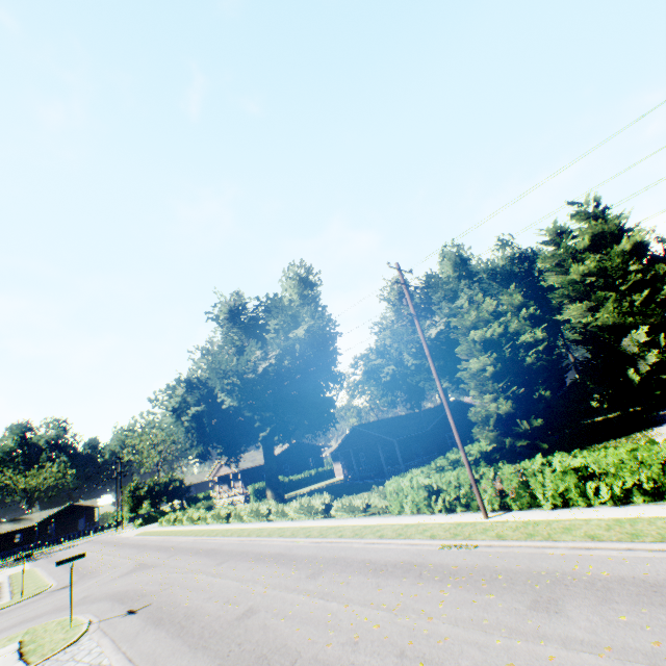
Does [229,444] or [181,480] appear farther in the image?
[181,480]

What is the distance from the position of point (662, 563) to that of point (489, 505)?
267 inches

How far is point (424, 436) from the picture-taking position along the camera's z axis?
34.8m

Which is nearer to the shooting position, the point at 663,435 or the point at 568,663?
the point at 568,663

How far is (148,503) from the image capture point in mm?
56000

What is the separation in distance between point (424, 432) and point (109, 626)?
2868cm

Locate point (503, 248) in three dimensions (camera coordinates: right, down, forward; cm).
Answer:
(3308, -1649, 6475)

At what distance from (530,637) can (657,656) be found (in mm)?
1851

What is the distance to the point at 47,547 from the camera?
57.4 meters

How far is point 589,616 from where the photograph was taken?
636 cm

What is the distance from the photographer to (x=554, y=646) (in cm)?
584

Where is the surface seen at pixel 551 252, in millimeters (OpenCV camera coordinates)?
(28192, -10429, 43062)

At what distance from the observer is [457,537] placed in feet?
39.4

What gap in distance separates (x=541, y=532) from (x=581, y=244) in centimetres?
3938

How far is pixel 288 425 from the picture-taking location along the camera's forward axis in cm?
3069

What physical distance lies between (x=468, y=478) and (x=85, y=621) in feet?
55.2

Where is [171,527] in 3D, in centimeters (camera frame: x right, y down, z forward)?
(-1942, 2329, 3997)

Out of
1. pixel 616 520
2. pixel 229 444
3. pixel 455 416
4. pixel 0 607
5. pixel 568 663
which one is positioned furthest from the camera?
pixel 455 416

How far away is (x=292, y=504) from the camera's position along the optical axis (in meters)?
24.1

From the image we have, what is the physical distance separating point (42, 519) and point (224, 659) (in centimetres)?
8393

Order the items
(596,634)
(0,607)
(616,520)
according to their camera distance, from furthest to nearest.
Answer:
(0,607) → (616,520) → (596,634)

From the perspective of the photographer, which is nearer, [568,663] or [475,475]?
[568,663]

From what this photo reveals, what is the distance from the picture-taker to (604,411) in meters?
43.8
